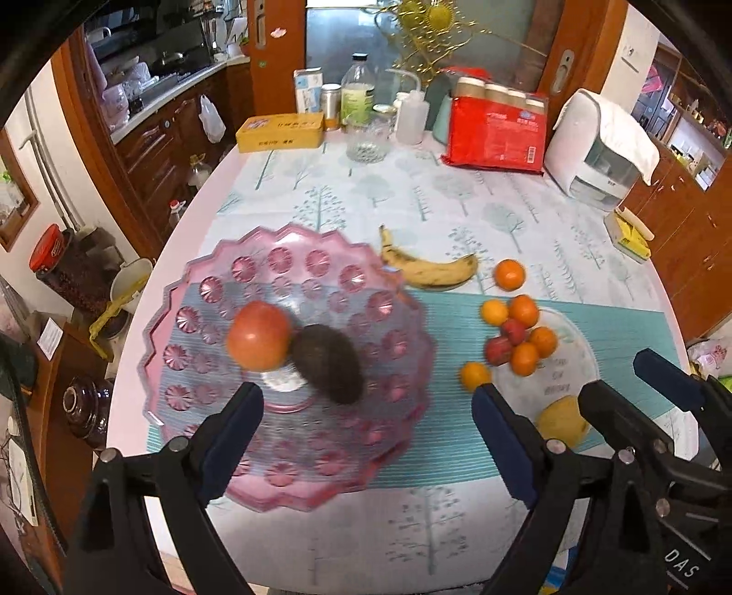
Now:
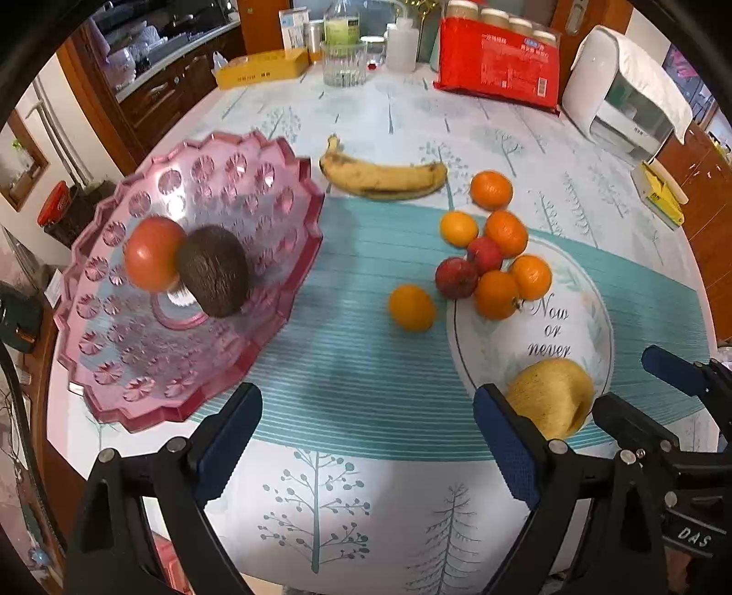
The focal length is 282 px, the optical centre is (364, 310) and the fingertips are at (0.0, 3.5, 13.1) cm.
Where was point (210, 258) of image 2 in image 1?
[331, 354]
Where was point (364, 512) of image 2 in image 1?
[461, 519]
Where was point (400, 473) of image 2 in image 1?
[482, 487]
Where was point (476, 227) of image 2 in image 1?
[505, 309]
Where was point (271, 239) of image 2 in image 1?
[370, 336]
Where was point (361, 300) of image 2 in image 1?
[437, 375]
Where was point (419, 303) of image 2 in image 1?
[479, 373]
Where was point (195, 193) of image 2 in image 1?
[272, 283]
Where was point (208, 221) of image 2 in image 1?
[290, 311]
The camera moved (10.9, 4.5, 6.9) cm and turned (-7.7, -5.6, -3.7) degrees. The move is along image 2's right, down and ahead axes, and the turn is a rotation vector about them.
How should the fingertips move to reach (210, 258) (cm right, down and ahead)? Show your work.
In image 1: (331, 354)
Lens distortion: too large to triangulate
Depth: about 17.8 cm
Right of the camera: about -11.0 cm
Down from the camera: about -3.7 cm
Offset = (right, down, depth) - fingertips = (-11.0, -3.7, 17.8) - (0.0, 3.5, 13.1) = (-11.0, -7.2, 4.7) cm
Between the fingers? no
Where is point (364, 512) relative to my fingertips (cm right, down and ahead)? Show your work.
In image 1: (461, 519)
Lens distortion: too large to triangulate
Depth: about 16.6 cm
Right of the camera: about 0.0 cm
Down from the camera: about 14.7 cm
Offset = (right, down, depth) - fingertips = (0.0, 14.7, 16.6) - (0.0, 3.5, 13.1) = (0.0, 11.2, 3.5) cm
Between the fingers? no
